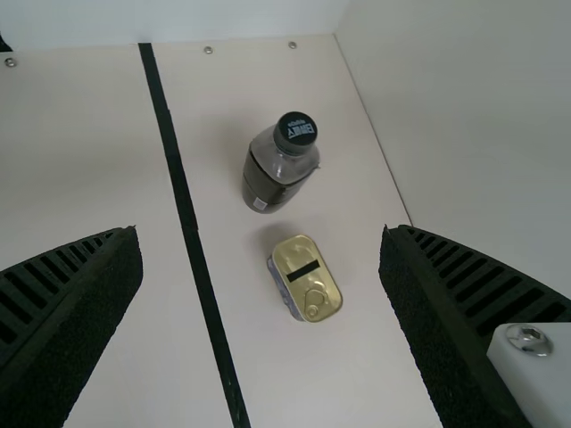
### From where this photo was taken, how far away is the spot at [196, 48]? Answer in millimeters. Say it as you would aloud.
Five hundred twenty-eight millimetres

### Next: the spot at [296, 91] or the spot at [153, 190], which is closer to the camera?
The spot at [153, 190]

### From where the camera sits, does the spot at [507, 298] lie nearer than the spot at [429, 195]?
Yes

